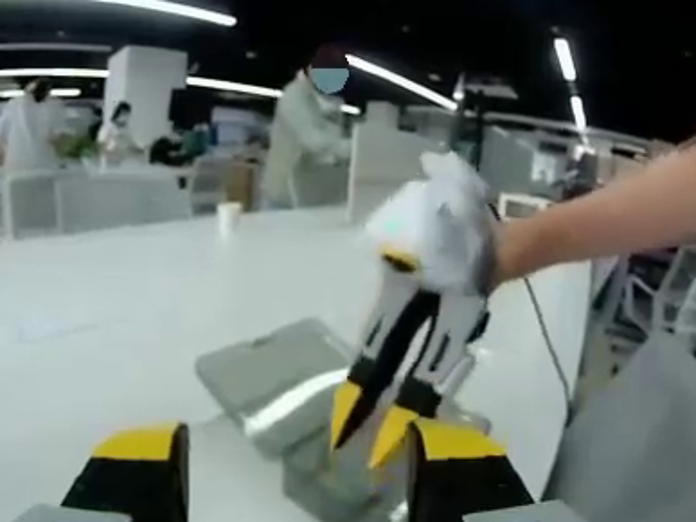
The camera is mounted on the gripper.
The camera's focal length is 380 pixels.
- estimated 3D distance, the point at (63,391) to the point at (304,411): 271 millimeters.
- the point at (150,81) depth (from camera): 4633 millimeters.
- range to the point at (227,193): 3141 millimeters.
